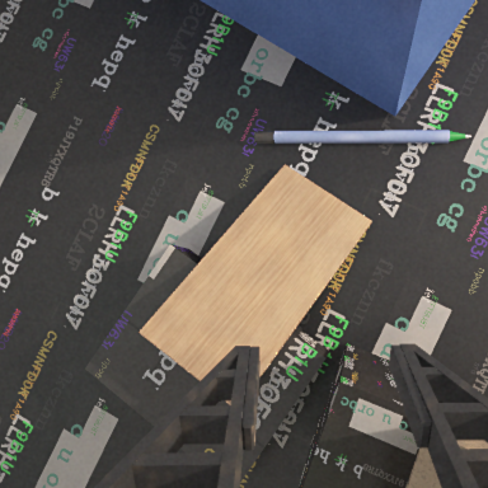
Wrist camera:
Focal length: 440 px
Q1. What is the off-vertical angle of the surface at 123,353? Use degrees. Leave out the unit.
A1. 90

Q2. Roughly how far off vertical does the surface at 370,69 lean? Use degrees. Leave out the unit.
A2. 0

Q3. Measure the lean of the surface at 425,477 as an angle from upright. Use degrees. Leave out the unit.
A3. 69

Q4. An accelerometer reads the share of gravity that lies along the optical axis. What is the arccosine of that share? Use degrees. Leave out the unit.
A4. 15

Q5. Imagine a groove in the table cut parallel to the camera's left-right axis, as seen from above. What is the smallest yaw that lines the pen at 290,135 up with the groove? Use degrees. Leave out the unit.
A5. 3

